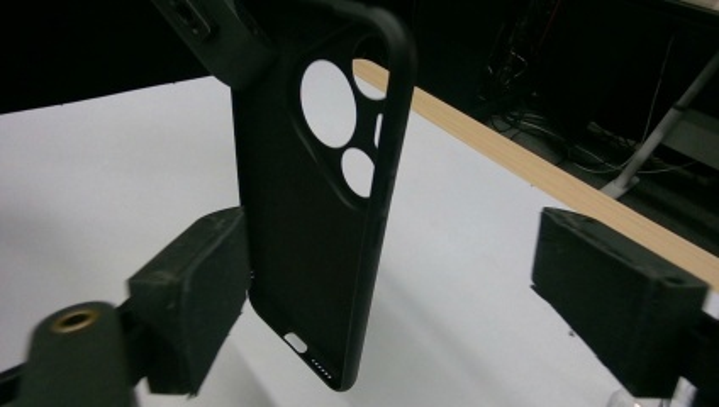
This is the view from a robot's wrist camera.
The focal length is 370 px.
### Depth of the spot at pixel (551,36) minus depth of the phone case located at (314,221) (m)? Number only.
1.585

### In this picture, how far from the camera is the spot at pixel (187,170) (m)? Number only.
0.364

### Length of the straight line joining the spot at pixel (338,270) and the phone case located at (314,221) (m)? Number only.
0.021

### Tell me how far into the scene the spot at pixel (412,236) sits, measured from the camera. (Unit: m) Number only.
0.333

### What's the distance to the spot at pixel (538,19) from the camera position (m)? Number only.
1.739

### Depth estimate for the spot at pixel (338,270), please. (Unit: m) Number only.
0.139

